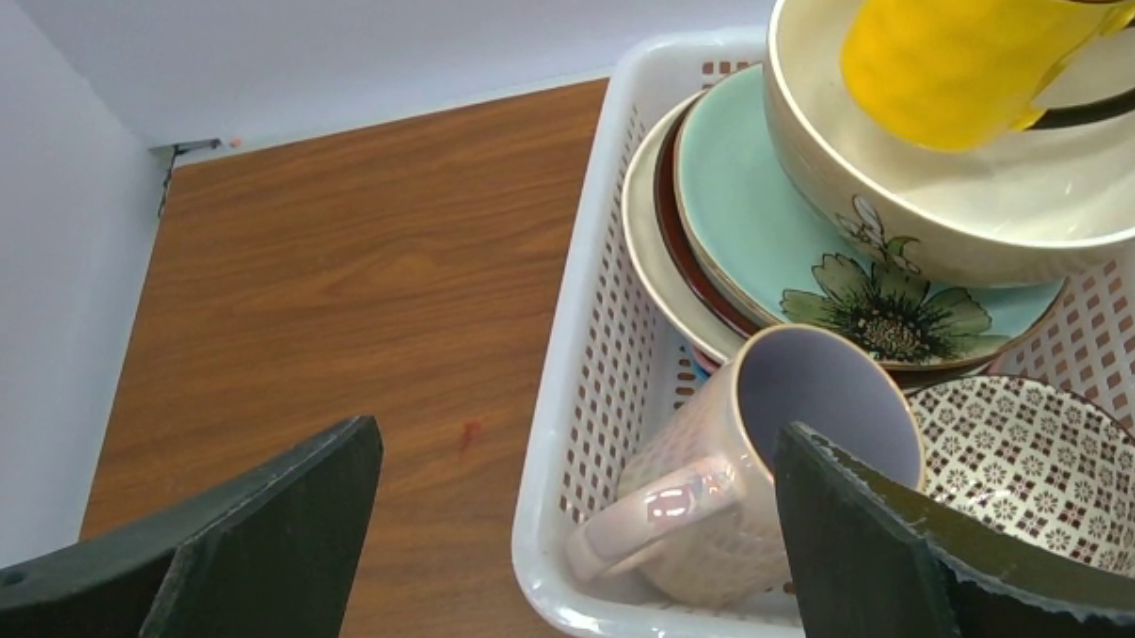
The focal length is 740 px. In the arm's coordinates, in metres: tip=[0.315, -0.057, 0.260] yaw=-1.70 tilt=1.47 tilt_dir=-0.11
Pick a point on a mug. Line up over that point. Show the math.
Mug: pixel (691, 520)
Where the gripper would land: (641, 616)
Gap right in the picture ≈ 0.021 m
Gap up in the picture ≈ 0.025 m
Picture right, in the arm's axes = (cos(yaw), sin(yaw)) = (cos(-1.70), sin(-1.70)) = (-0.129, -0.992)
Picture up, in the arm's axes = (-sin(yaw), cos(yaw)) = (0.992, -0.129)
Move = gap right * picture right + gap up * picture up = 0.021 * (-0.129, -0.992) + 0.025 * (0.992, -0.129) = (0.022, -0.024) m
Target = tip + move = (0.315, -0.057) + (0.022, -0.024) = (0.337, -0.081) m
Length of the move = sqrt(0.022^2 + (-0.024)^2) = 0.033 m
Lined up already (within 0.02 m)? 0.033 >= 0.02, so no
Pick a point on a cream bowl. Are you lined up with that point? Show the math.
Cream bowl: pixel (1023, 209)
Where the gripper would land: (641, 616)
Gap right in the picture ≈ 0.184 m
Gap up in the picture ≈ 0.173 m
Picture right, in the arm's axes = (cos(yaw), sin(yaw)) = (cos(-1.70), sin(-1.70)) = (-0.129, -0.992)
Picture up, in the arm's axes = (-sin(yaw), cos(yaw)) = (0.992, -0.129)
Move = gap right * picture right + gap up * picture up = 0.184 * (-0.129, -0.992) + 0.173 * (0.992, -0.129) = (0.148, -0.205) m
Target = tip + move = (0.315, -0.057) + (0.148, -0.205) = (0.463, -0.262) m
Length of the move = sqrt(0.148^2 + (-0.205)^2) = 0.253 m
Lined up (within 0.02 m)? 0.253 >= 0.02, so no
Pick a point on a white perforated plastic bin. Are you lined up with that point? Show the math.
White perforated plastic bin: pixel (1119, 347)
Where the gripper would land: (641, 616)
Gap right in the picture ≈ 0.212 m
Gap up in the picture ≈ 0.109 m
Picture right, in the arm's axes = (cos(yaw), sin(yaw)) = (cos(-1.70), sin(-1.70)) = (-0.129, -0.992)
Picture up, in the arm's axes = (-sin(yaw), cos(yaw)) = (0.992, -0.129)
Move = gap right * picture right + gap up * picture up = 0.212 * (-0.129, -0.992) + 0.109 * (0.992, -0.129) = (0.081, -0.224) m
Target = tip + move = (0.315, -0.057) + (0.081, -0.224) = (0.396, -0.281) m
Length of the move = sqrt(0.081^2 + (-0.224)^2) = 0.238 m
Lined up (within 0.02 m)? 0.238 >= 0.02, so no
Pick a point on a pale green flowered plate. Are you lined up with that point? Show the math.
Pale green flowered plate: pixel (772, 253)
Where the gripper would land: (641, 616)
Gap right in the picture ≈ 0.067 m
Gap up in the picture ≈ 0.165 m
Picture right, in the arm's axes = (cos(yaw), sin(yaw)) = (cos(-1.70), sin(-1.70)) = (-0.129, -0.992)
Picture up, in the arm's axes = (-sin(yaw), cos(yaw)) = (0.992, -0.129)
Move = gap right * picture right + gap up * picture up = 0.067 * (-0.129, -0.992) + 0.165 * (0.992, -0.129) = (0.155, -0.088) m
Target = tip + move = (0.315, -0.057) + (0.155, -0.088) = (0.470, -0.145) m
Length of the move = sqrt(0.155^2 + (-0.088)^2) = 0.178 m
Lined up (within 0.02 m)? 0.178 >= 0.02, so no
